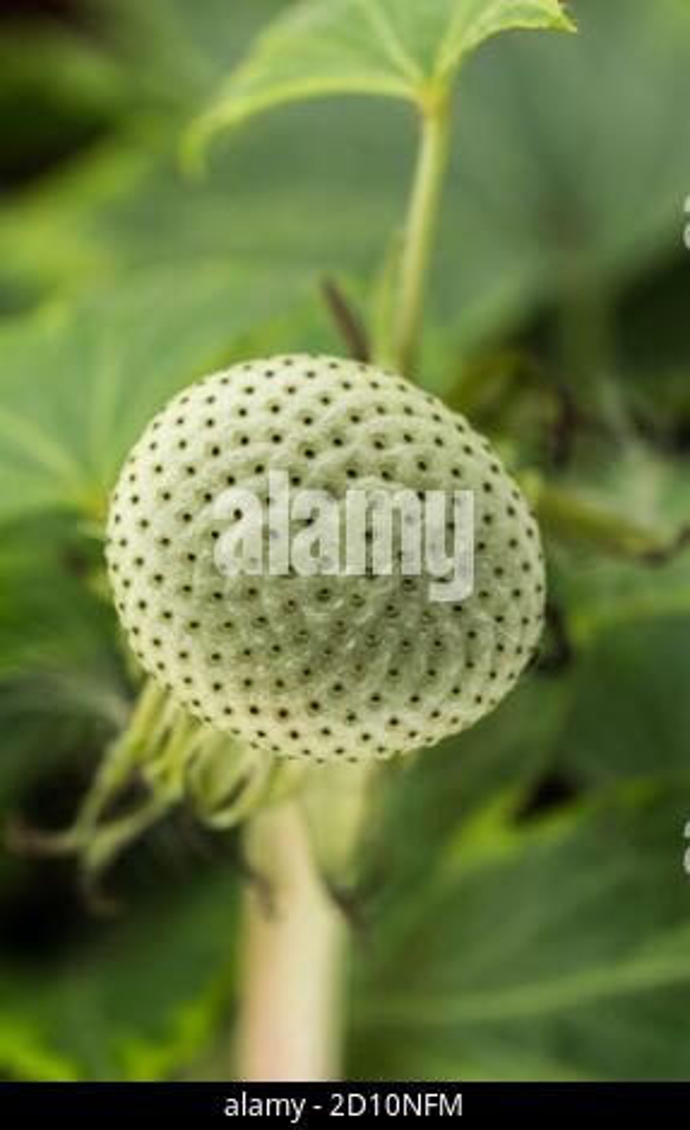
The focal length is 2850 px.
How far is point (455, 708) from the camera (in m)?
0.07
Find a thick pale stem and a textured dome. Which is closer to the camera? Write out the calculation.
Thick pale stem: at (289, 960), depth ~ 9.1 cm
Textured dome: at (316, 621), depth ~ 6.5 cm
Depths: 6.5 < 9.1
Answer: textured dome
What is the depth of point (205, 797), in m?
0.07
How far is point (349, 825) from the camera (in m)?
0.08
